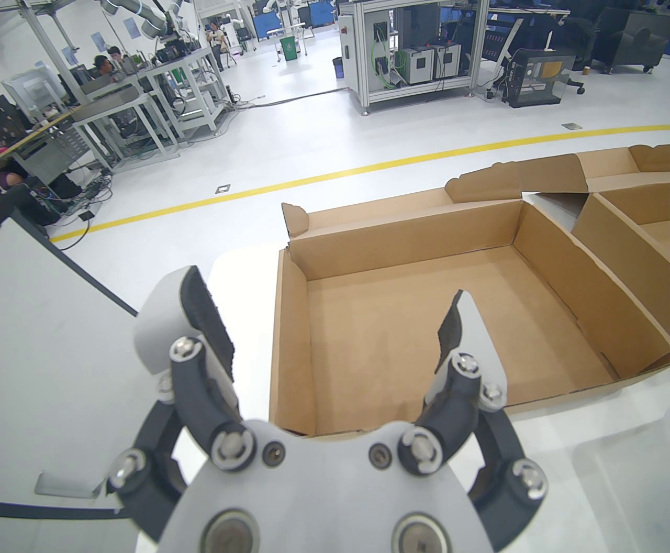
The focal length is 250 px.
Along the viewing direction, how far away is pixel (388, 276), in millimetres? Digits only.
346
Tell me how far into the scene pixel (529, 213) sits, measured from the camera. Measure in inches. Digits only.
11.8
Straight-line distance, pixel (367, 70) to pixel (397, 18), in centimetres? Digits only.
71.0
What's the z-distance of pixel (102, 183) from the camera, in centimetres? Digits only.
290.1
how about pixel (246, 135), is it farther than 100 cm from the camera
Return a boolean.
true
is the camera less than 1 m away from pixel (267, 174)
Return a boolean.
false
